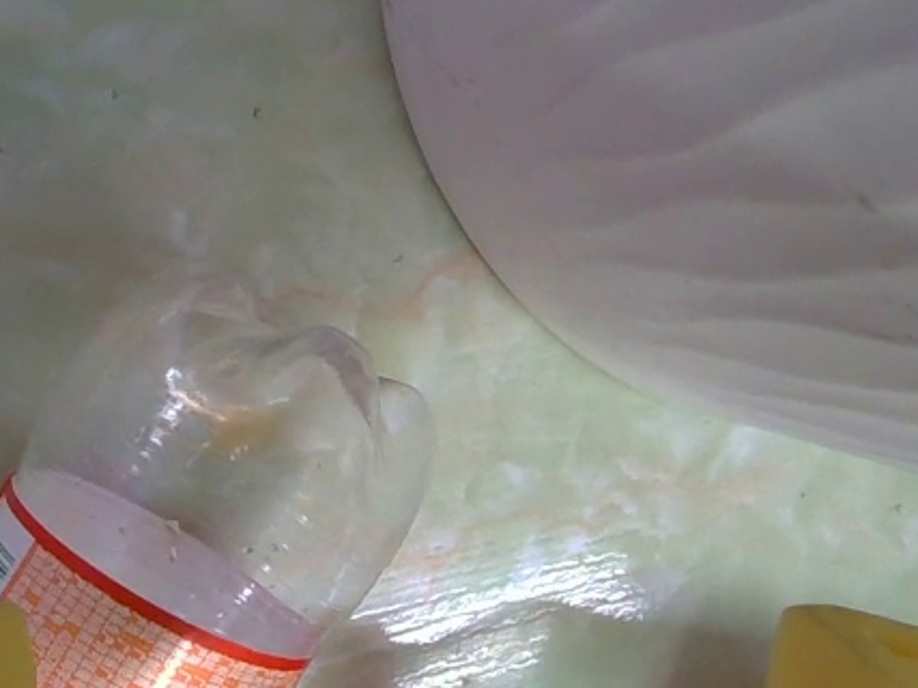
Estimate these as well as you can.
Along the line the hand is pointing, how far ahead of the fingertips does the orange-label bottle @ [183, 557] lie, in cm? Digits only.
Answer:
2.2
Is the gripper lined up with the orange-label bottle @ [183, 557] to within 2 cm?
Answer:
No
